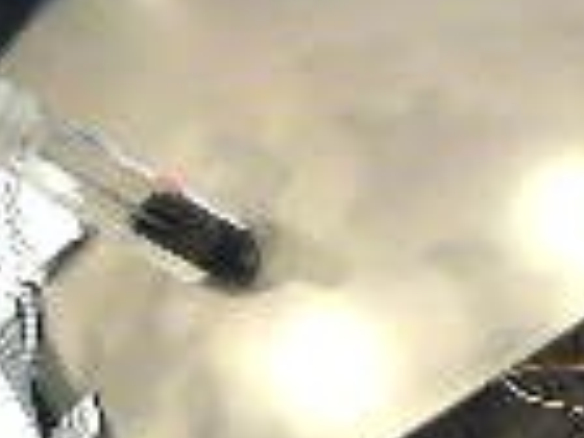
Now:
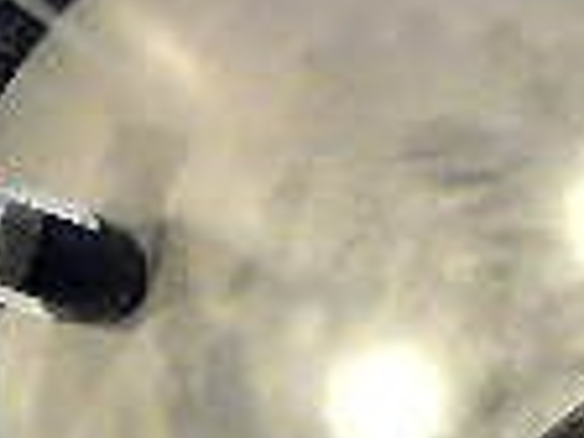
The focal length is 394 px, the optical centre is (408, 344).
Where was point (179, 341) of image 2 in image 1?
[291, 306]
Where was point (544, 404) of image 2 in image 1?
[494, 357]
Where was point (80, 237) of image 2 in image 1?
[238, 235]
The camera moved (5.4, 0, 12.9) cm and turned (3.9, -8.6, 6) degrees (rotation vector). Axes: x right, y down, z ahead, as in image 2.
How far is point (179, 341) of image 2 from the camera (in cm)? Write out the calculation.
Same point in image 1: (291, 306)
Lens distortion: too large to triangulate
Depth ≈ 15.1 cm
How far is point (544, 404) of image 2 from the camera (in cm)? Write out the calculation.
Same point in image 1: (494, 357)
Lens distortion: small
Without the rotation = (494, 357) rotated by (-3.9, 8.6, -6) degrees = (561, 372)
Parallax in y = 372 - 404 = -32 px
Pixels from centre = 372 - 344 = 28 px
Depth = (focal length · move down - pixels from centre · move ahead) / parallax = (394 · 0 - 28 · 12.9) / (-32) = (0 - 361.2) / (-32) = -361.2 / (-32) = 11.3 cm
